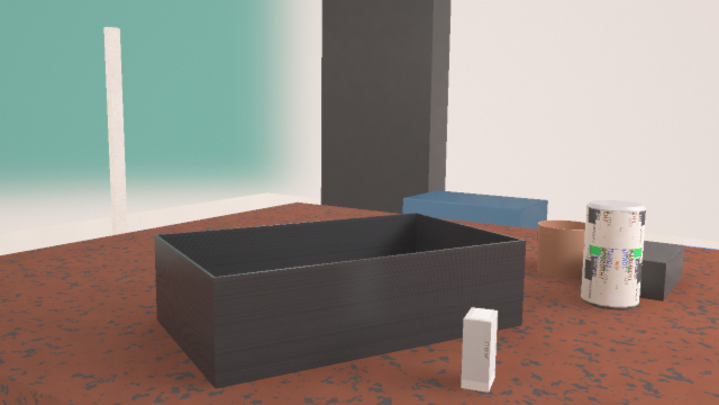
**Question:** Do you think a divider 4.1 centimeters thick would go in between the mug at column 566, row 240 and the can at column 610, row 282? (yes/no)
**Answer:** yes

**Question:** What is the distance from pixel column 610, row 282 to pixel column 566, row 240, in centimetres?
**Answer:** 14.4

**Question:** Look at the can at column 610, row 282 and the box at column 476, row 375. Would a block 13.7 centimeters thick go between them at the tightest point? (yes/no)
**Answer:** yes

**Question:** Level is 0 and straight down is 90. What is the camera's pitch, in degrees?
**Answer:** 8

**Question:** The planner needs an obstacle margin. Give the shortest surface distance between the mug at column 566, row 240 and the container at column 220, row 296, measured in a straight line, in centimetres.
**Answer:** 18.3

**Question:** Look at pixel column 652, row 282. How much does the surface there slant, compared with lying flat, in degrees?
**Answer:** 90

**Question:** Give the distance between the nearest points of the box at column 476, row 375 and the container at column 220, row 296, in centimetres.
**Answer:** 7.7

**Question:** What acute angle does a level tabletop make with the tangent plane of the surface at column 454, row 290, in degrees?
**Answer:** 90

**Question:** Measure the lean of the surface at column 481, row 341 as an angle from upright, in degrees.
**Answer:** 0

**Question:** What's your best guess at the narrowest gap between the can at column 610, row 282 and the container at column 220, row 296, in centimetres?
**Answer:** 12.3

